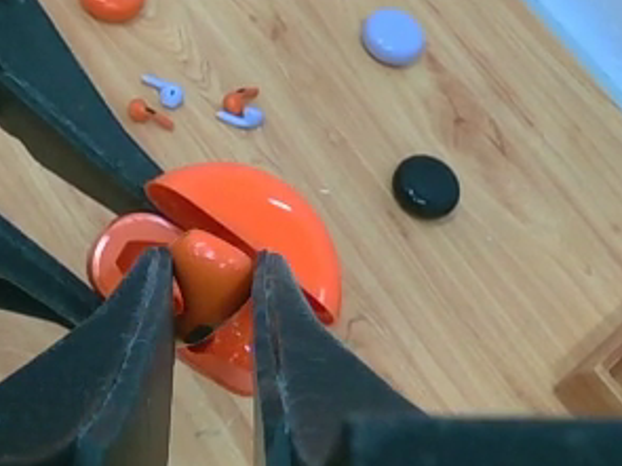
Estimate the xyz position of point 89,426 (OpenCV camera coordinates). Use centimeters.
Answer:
(-2.0, 1.8, 7.5)

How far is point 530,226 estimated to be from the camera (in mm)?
619

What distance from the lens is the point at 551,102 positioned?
2.262 ft

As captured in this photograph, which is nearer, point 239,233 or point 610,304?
point 239,233

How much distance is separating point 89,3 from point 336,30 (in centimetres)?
19.6

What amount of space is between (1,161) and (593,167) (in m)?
0.45

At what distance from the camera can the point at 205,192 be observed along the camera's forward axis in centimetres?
16.0

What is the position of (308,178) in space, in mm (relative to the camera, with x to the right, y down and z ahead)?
(-2, -39, 576)

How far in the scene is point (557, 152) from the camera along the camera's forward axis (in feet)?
2.18

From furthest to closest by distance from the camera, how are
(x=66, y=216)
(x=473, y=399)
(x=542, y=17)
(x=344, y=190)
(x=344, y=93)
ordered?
(x=542, y=17), (x=344, y=93), (x=344, y=190), (x=473, y=399), (x=66, y=216)

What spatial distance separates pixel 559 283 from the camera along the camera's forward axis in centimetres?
60.4

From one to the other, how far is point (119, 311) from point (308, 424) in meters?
0.04

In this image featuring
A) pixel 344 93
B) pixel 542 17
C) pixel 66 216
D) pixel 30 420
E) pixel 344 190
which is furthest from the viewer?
pixel 542 17

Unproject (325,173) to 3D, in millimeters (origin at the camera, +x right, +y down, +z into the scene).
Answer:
(10, -42, 583)

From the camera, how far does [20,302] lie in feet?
0.63

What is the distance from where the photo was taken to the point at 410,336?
54.5cm

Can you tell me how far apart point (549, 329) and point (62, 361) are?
20.75 inches

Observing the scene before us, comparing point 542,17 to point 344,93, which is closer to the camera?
point 344,93

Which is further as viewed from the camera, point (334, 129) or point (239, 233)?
point (334, 129)

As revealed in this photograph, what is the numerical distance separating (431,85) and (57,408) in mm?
603

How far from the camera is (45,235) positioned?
494 mm

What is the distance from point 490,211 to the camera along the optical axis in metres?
0.61

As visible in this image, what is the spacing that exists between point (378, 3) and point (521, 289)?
26.4cm
